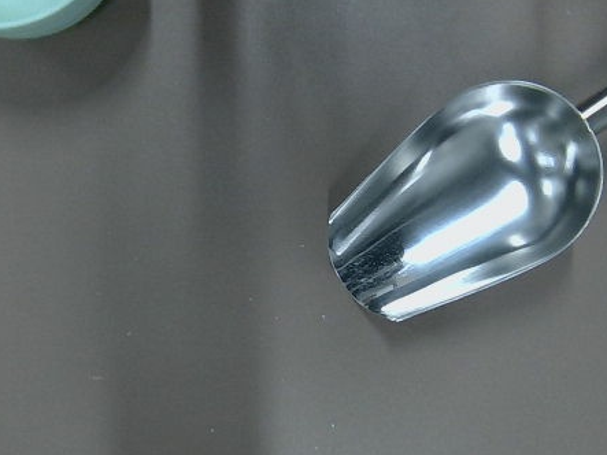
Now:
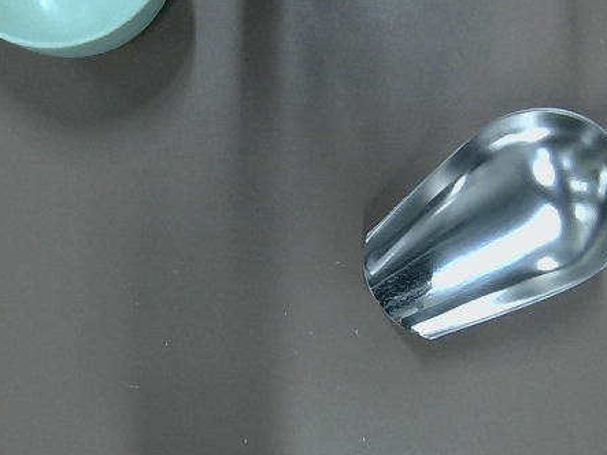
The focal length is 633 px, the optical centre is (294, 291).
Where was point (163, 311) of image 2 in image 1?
[125, 300]
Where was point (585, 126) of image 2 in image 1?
[551, 99]
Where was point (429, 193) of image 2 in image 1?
[394, 171]
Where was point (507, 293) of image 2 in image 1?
[475, 273]
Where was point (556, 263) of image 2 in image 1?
[524, 240]
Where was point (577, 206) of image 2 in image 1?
[544, 181]
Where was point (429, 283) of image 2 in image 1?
[396, 264]
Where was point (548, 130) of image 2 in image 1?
[513, 104]
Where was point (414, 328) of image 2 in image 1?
[381, 310]
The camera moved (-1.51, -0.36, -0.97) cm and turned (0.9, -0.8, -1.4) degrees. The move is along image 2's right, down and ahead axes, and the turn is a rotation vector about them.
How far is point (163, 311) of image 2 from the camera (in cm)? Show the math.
In image 1: (125, 300)
Lens distortion: small
Corrected for the turn = (125, 300) rotated by (-0.9, 0.8, 1.4) degrees = (134, 306)
Parallax in x = 134 - 163 = -29 px
Pixels from centre = 134 - 294 = -160 px
Depth = (focal length * move right - pixels from centre * move ahead) / parallax = (633 * (-1.51) - (-160) * (-0.97)) / (-29) = (-955.83 - 155.2) / (-29) = -1111.03 / (-29) = 38.3 cm
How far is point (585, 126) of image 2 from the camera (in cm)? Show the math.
In image 1: (551, 99)
Lens distortion: small
Corrected for the turn = (551, 99) rotated by (-0.9, 0.8, 1.4) degrees = (565, 115)
Parallax in x = 565 - 585 = -20 px
Pixels from centre = 565 - 294 = 271 px
Depth = (focal length * move right - pixels from centre * move ahead) / parallax = (633 * (-1.51) - 271 * (-0.97)) / (-20) = (-955.83 - (-262.87)) / (-20) = -692.96 / (-20) = 34.6 cm
